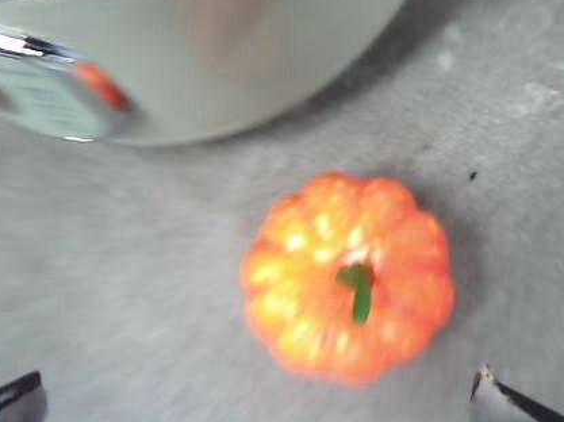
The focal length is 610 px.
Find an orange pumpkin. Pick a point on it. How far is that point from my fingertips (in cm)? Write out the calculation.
Where the fingertips would meet: at (260, 388), depth ≈ 13.4 cm
Orange pumpkin: at (348, 283), depth ≈ 22.1 cm
Forward = object depth - fingertip depth = 22.1 - 13.4 = 8.7 cm
Right of the fingertips ≈ 3.2 cm
Down from the fingertips ≈ -2.1 cm
Straight-line distance = √(forward² + right² + down²) = √(8.7² + 3.2² + (-2.1)²) = 9.5 cm
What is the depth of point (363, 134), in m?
0.282
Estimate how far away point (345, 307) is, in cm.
22.1
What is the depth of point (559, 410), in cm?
24.3
